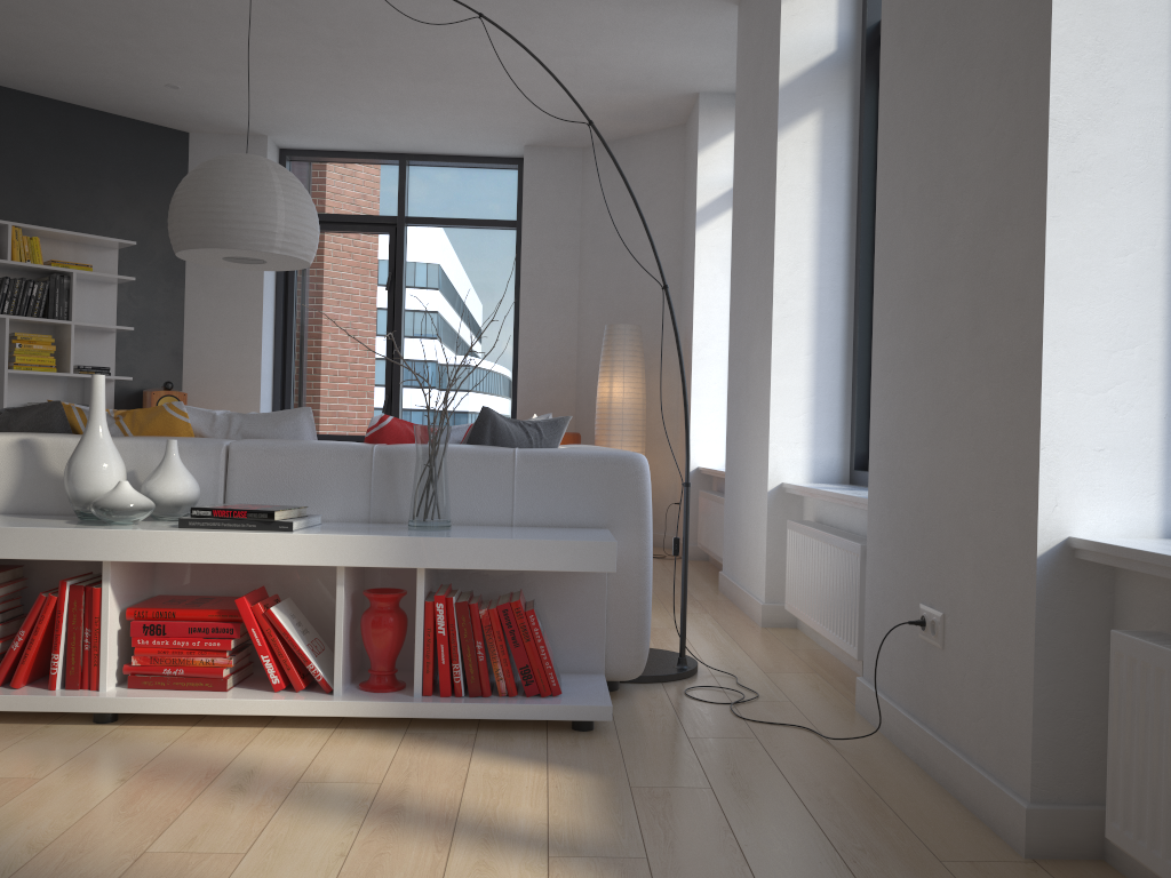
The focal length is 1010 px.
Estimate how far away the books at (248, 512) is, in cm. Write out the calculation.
Edge pixels: (189, 512), (307, 512)
Real size ≈ 31.5 cm
Size in the image = 307 − 189 = 118 px
Depth = focal length × real size ÷ size in the image = 1010 × 31.5 ÷ 118 = 269.6 cm
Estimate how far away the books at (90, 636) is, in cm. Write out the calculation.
Edge pixels: (93, 583), (90, 690)
Real size ≈ 28.5 cm
Size in the image = √((93 − 90)² + (690 − 583)²) = 107 px
Depth = focal length × real size ÷ size in the image = 1010 × 28.5 ÷ 107 = 269.0 cm
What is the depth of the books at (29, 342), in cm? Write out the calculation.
Edge pixels: (10, 341), (54, 341)
Real size ≈ 29.4 cm
Size in the image = 54 − 10 = 44 px
Depth = focal length × real size ÷ size in the image = 1010 × 29.4 ÷ 44 = 674.9 cm
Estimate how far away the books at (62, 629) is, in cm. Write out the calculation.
Edge pixels: (86, 572), (50, 689)
Real size ≈ 32.3 cm
Size in the image = √((86 − 50)² + (689 − 572)²) = 122 px
Depth = focal length × real size ÷ size in the image = 1010 × 32.3 ÷ 122 = 267.4 cm
